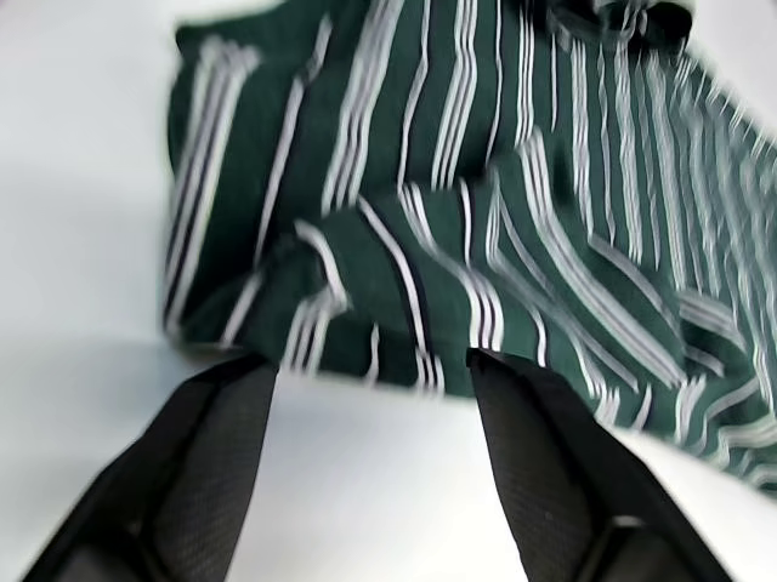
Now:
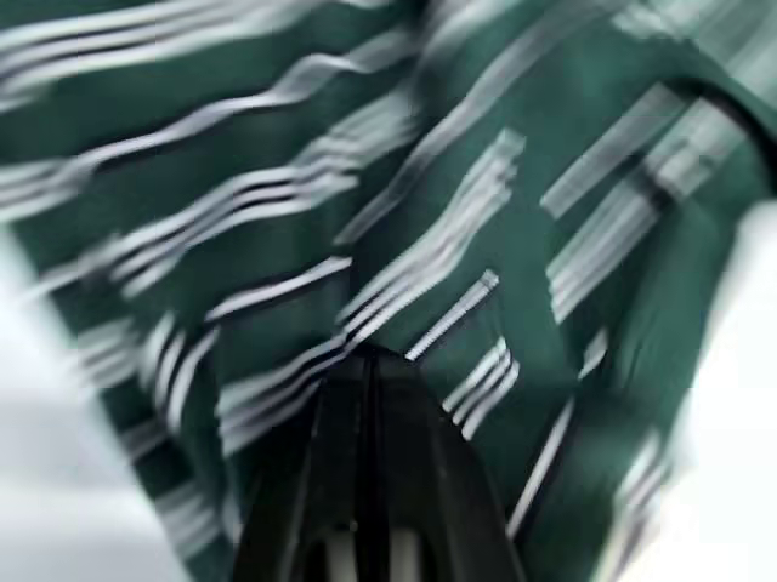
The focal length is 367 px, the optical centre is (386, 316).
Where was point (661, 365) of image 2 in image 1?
out of view
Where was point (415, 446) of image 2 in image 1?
on the gripper
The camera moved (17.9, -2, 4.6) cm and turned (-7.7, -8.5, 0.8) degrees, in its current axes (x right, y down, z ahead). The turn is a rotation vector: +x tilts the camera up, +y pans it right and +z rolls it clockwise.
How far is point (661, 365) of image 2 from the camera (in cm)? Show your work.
Same point in image 1: out of view, so can't triangulate
Estimated depth ~ 12.4 cm
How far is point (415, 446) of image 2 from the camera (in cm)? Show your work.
Same point in image 1: it moves with the camera, so can't triangulate
Estimated depth ~ 6.1 cm
